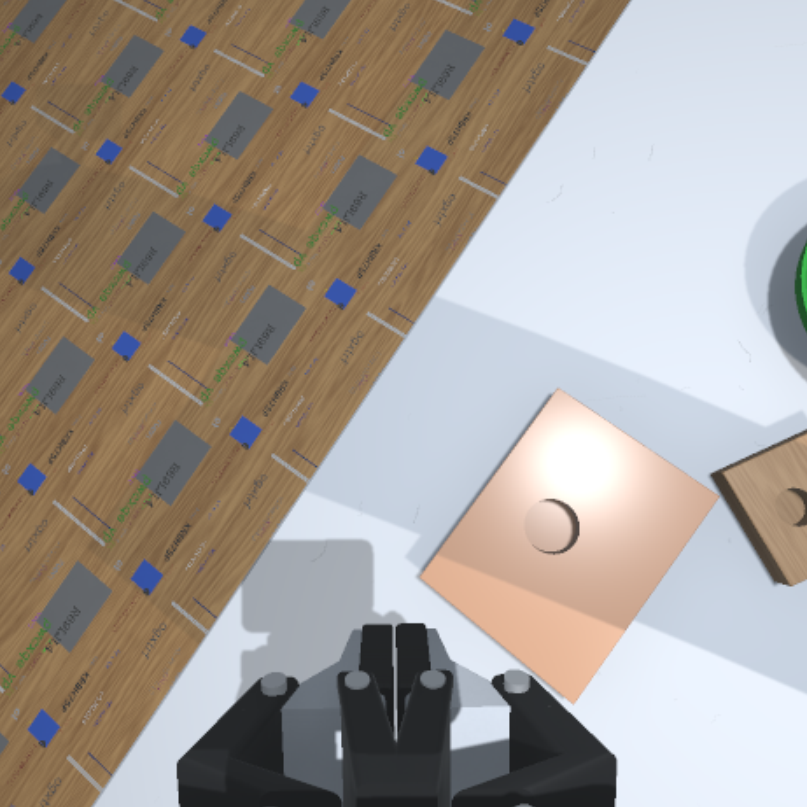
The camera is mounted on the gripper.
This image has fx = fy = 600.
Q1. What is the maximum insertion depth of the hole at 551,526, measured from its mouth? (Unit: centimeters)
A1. 1.9

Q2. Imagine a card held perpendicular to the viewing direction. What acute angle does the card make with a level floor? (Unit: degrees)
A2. 12

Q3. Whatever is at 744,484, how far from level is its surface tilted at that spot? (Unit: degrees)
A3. 1

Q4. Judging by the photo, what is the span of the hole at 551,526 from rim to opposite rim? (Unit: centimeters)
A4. 3.2

